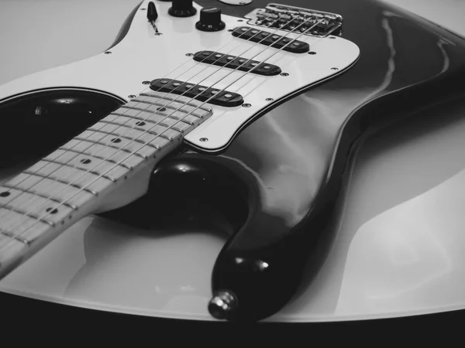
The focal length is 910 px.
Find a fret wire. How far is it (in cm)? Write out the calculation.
Position in the image: (160, 107)
Opposite edges: (122, 105), (200, 115)
Apparent span = sqrt((200 - 122)^2 + (115 - 105)^2) = 79 px
True span ≈ 5.3 cm
Depth = focal length * true span / apparent span = 910 * 5.3 / 79 = 61.1 cm
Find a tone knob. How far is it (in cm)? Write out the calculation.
Position in the image: (210, 20)
Opposite edges: (195, 25), (220, 16)
Apparent span = sqrt((220 - 195)^2 + (25 - 16)^2) = 27 px
True span ≈ 2.2 cm
Depth = focal length * true span / apparent span = 910 * 2.2 / 27 = 74.1 cm
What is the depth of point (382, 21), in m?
0.776
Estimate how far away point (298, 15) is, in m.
0.777
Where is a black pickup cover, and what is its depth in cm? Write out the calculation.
Position in the image: (198, 92)
Opposite edges: (150, 82), (243, 101)
Apparent span = sqrt((243 - 150)^2 + (101 - 82)^2) = 95 px
True span ≈ 6.6 cm
Depth = focal length * true span / apparent span = 910 * 6.6 / 95 = 63.2 cm
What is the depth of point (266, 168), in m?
0.569
